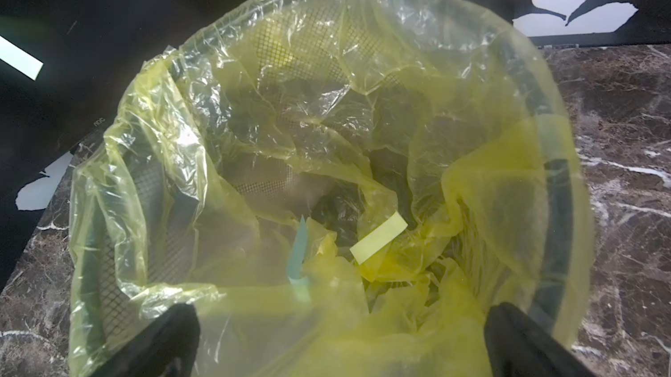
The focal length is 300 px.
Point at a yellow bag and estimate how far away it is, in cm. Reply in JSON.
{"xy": [361, 99], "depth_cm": 26.3}
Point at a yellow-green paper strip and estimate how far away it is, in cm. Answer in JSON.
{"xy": [394, 225], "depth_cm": 33.0}
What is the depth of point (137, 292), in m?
0.150
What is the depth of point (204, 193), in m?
0.206
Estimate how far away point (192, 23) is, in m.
0.303
